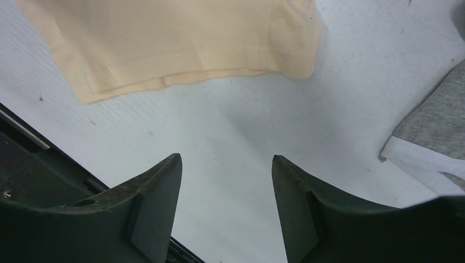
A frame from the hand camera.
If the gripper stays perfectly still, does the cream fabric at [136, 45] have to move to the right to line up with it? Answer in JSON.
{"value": true}
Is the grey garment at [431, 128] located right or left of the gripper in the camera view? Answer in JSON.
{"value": "right"}
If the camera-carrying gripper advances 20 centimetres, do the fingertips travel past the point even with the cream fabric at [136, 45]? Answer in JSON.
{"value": true}
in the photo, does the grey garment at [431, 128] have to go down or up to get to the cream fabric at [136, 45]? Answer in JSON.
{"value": "up"}
